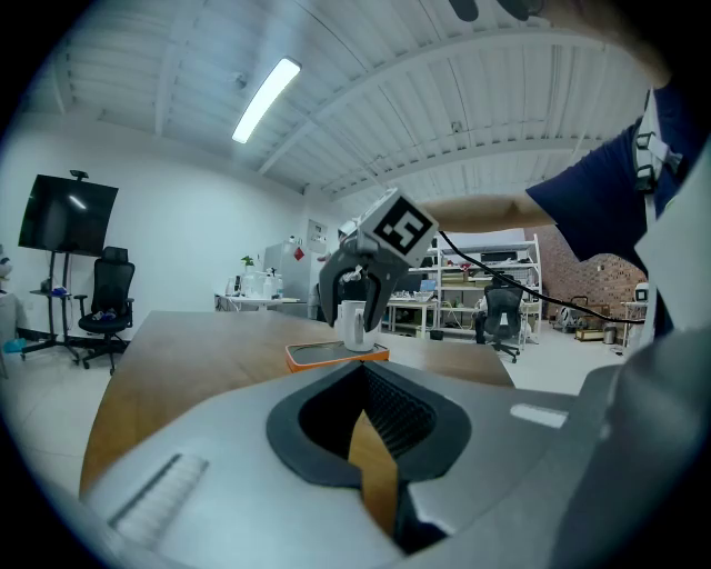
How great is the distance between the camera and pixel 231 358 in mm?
260

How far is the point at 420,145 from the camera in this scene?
2.03 metres

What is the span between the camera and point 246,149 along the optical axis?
6.286 ft

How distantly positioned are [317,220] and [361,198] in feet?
3.96

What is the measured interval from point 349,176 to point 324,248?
1.50 meters

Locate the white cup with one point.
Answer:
(352, 326)

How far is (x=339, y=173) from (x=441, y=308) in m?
3.24

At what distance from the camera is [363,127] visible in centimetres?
180.4

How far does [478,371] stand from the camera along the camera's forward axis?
0.24 metres

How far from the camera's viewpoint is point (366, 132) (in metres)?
1.90

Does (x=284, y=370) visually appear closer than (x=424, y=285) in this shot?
Yes

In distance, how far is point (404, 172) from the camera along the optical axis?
253.0 centimetres

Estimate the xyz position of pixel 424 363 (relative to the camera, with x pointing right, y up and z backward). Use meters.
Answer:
(0.133, -0.161, -0.298)

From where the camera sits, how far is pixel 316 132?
1877 millimetres

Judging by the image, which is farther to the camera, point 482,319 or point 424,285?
point 424,285

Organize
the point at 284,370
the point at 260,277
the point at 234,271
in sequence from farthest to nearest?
the point at 234,271 > the point at 260,277 > the point at 284,370

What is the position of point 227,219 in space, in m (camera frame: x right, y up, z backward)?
(-1.854, 0.896, -1.971)

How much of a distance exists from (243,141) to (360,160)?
175.1cm
